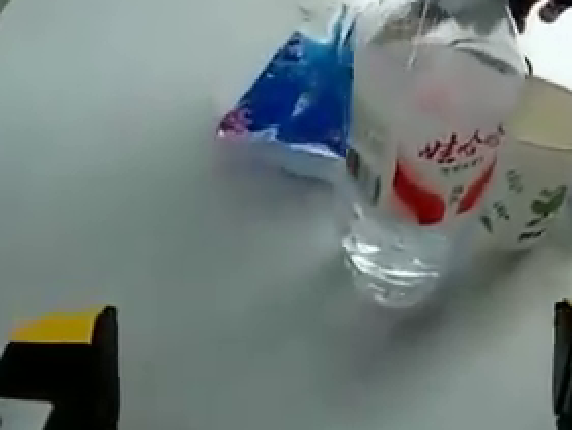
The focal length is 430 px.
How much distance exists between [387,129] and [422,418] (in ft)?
0.391

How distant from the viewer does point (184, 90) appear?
13.66 inches

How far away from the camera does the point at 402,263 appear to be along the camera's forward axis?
6.87 inches

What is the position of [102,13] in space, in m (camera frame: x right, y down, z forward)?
(-0.255, -0.258, 0.499)

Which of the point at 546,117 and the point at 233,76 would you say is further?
the point at 233,76

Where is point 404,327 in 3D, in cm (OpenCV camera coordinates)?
(5.4, 5.4, 19.3)

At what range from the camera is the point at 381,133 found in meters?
0.137

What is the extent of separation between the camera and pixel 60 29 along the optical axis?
467 mm

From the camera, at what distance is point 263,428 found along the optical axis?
0.161 meters

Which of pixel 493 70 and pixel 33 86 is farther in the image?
pixel 33 86

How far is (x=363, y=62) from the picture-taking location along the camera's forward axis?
0.132 meters

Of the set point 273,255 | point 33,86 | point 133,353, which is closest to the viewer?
point 133,353

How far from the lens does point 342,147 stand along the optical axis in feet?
0.846

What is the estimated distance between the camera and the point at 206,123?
1.021 feet

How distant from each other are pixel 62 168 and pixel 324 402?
0.227 m

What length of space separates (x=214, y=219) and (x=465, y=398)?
16.0 cm

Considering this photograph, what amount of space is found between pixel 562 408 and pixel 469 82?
0.095 meters

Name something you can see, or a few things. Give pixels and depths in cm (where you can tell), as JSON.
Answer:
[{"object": "white table", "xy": [98, 159], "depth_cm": 28.0}, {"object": "clear water bottle", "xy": [432, 127]}, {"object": "blue packet", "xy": [296, 94], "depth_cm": 28.2}, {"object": "paper cup", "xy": [542, 162], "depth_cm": 16.6}]
